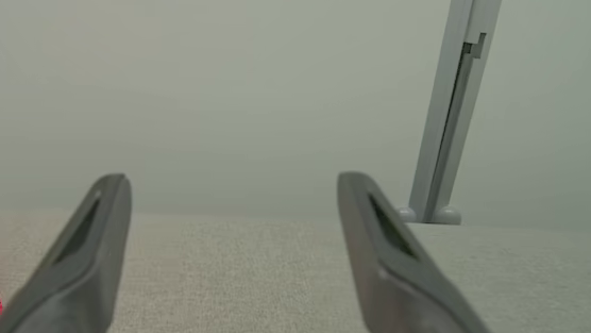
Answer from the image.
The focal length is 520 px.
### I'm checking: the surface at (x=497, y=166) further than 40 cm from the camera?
Yes

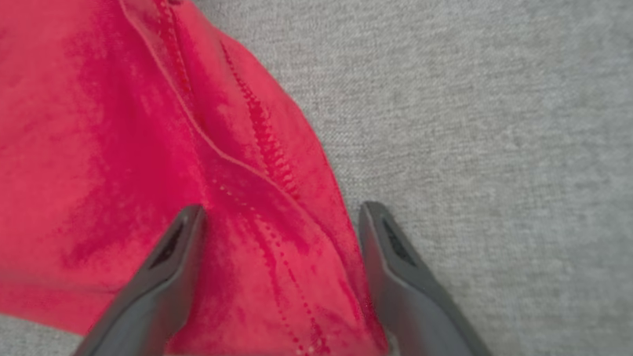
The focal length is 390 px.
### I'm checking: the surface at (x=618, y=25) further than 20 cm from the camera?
No

